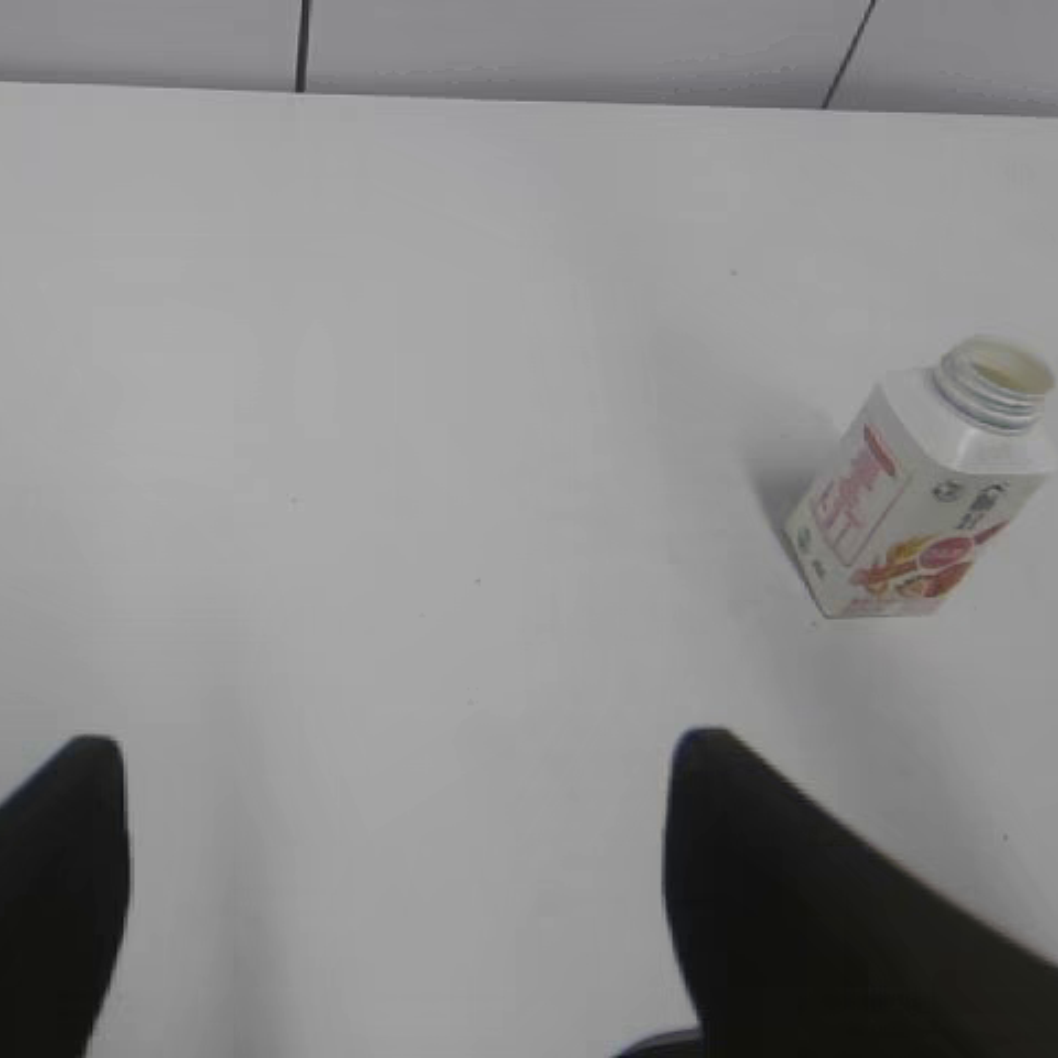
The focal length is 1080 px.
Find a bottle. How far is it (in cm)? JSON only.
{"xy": [922, 483], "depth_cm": 40.8}
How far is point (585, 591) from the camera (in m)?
0.456
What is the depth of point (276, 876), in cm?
36.0
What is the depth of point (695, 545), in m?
0.481
